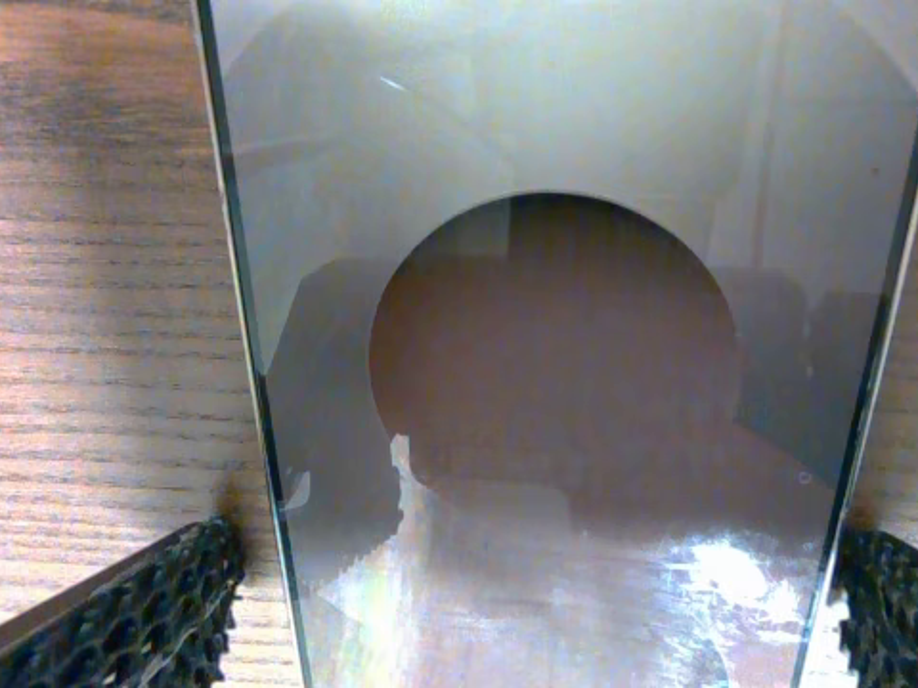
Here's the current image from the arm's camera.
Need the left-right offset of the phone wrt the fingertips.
3 millimetres right.
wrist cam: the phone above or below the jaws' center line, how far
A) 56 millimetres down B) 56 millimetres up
B
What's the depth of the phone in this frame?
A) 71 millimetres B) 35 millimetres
A
